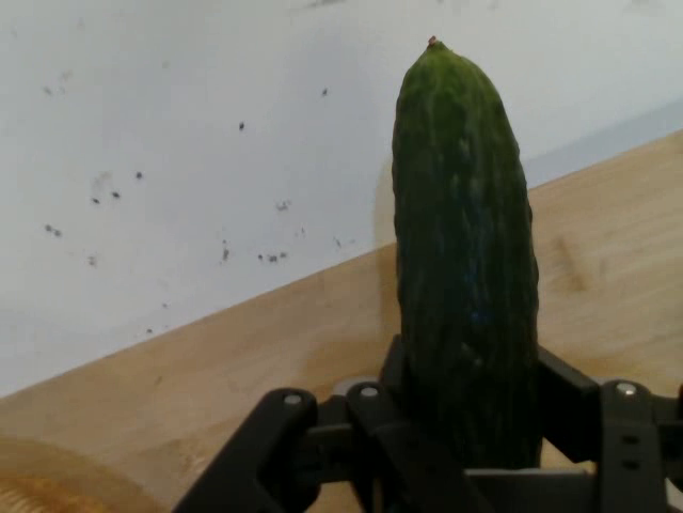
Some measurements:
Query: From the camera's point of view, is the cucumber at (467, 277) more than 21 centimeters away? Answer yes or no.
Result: no
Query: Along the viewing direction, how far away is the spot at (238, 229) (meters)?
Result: about 0.309 meters
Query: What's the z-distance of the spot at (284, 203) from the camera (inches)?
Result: about 12.0 inches
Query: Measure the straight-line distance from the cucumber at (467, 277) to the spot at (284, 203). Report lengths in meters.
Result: about 0.177 meters
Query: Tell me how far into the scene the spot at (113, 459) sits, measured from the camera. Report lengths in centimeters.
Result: about 29.1 centimeters
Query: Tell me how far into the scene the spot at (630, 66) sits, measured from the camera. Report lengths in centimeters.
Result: about 27.8 centimeters
